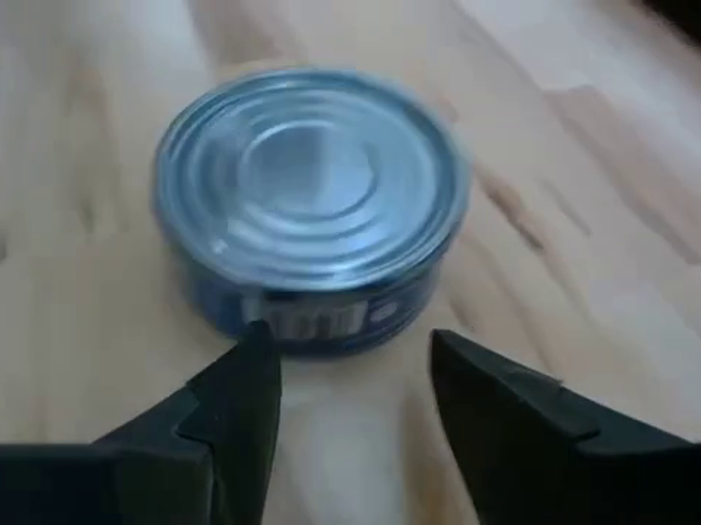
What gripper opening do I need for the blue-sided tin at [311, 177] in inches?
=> Roughly 2.9 inches
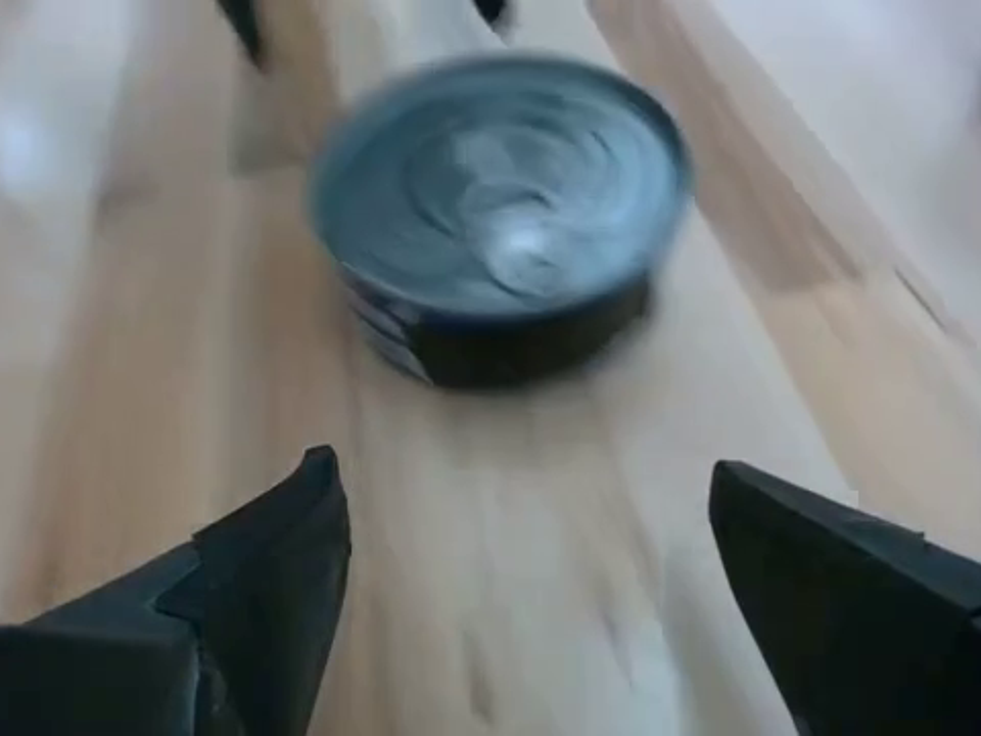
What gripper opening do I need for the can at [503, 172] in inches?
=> Roughly 3.1 inches
